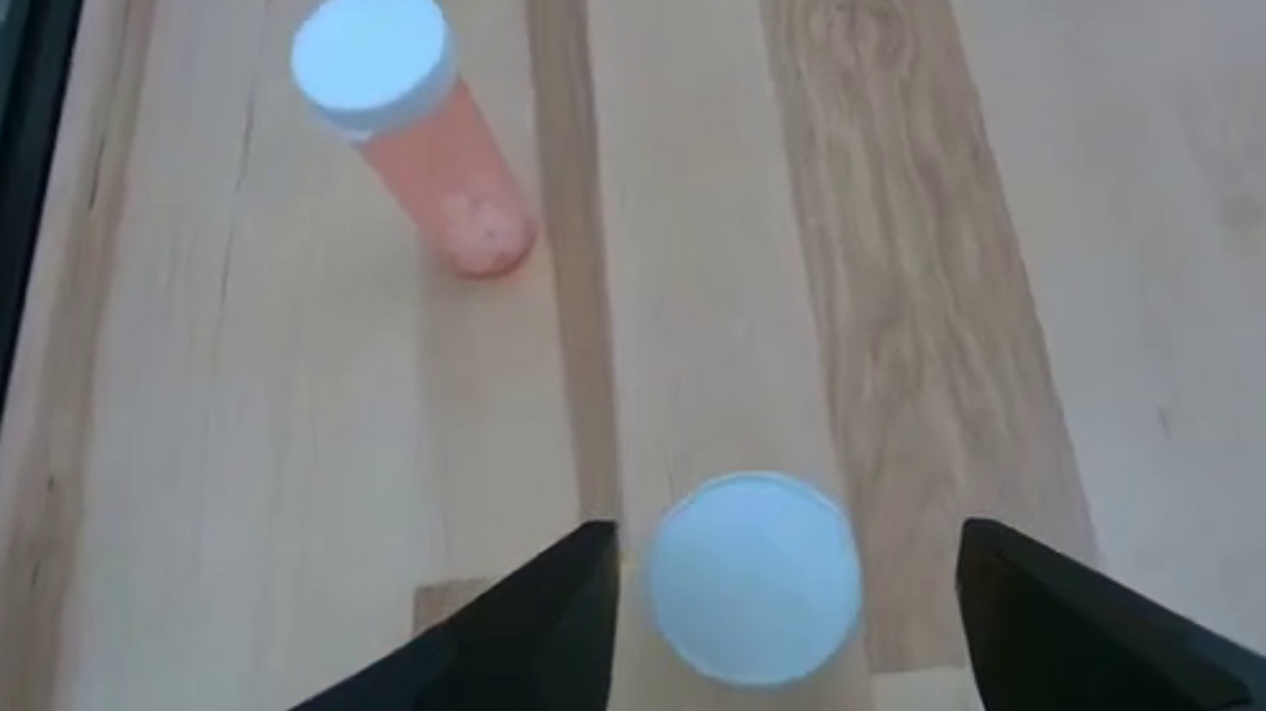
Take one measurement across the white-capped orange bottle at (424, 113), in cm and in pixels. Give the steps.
Actual size ~ 6.3 cm
Endpoints: (329, 1), (533, 240)
Size in pixels = sqrt((533 - 329)**2 + (240 - 1)**2) = 314 px
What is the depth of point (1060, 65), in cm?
19.4
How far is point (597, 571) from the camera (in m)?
0.092
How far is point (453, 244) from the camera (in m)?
0.175
